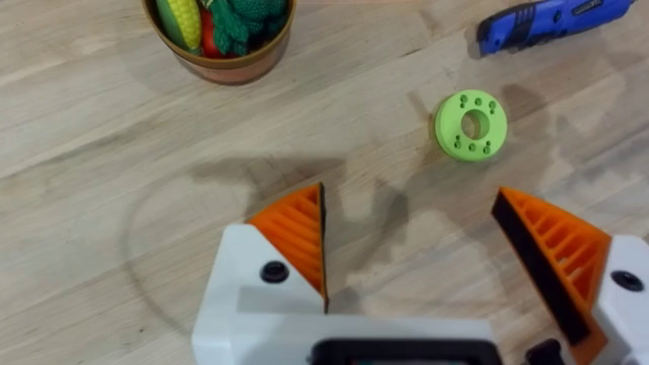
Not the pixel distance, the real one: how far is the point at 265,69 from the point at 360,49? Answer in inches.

approx 4.9 inches

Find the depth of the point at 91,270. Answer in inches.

About 15.7 inches.

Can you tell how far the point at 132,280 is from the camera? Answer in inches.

About 15.9 inches from the camera.

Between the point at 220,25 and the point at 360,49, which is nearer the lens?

The point at 220,25, by the look of it.

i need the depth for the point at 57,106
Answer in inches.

The depth is 15.9 inches.

